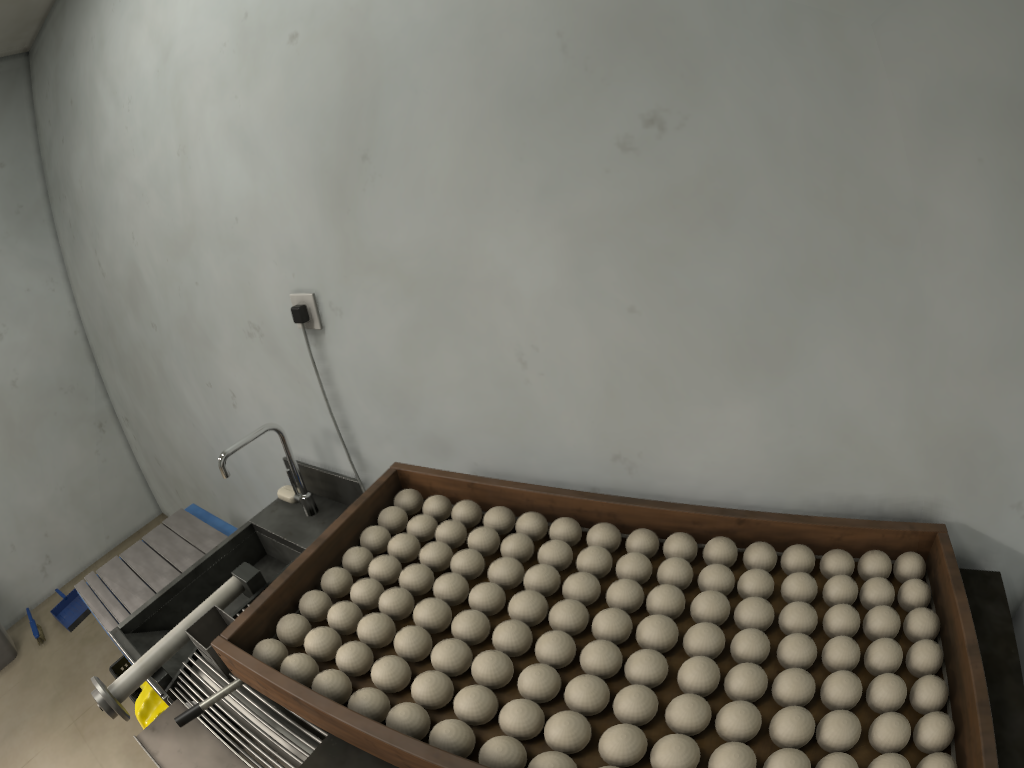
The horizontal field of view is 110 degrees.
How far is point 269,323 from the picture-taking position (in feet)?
3.985

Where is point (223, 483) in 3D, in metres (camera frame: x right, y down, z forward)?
(-1.117, 0.385, 1.826)

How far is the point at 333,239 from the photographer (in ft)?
3.246

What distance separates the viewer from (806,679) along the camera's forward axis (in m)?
0.491

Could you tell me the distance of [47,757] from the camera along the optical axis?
109.8 cm

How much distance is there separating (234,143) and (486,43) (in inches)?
27.02

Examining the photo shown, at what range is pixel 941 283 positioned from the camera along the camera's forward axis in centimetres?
52.2

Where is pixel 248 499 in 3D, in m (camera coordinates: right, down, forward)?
(-0.967, 0.424, 1.757)

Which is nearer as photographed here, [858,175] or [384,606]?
[858,175]

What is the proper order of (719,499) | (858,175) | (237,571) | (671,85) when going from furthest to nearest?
(237,571) → (719,499) → (671,85) → (858,175)

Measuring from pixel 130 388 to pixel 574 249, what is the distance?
224.5cm

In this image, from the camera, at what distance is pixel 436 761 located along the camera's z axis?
453mm

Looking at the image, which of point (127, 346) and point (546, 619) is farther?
point (127, 346)

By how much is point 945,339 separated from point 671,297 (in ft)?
1.322

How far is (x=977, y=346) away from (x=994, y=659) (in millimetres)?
439

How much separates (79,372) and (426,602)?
8.463 feet

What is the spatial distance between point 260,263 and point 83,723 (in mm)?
1943

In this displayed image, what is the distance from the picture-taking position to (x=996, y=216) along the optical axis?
44.6cm

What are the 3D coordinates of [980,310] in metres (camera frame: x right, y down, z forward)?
(0.617, -0.097, 0.504)

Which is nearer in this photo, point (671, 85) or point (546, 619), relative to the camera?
point (671, 85)

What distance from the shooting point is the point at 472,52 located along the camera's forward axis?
0.692 metres

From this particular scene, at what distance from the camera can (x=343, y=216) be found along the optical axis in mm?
951

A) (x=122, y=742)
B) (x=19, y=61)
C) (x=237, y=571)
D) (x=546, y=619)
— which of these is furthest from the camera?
(x=19, y=61)
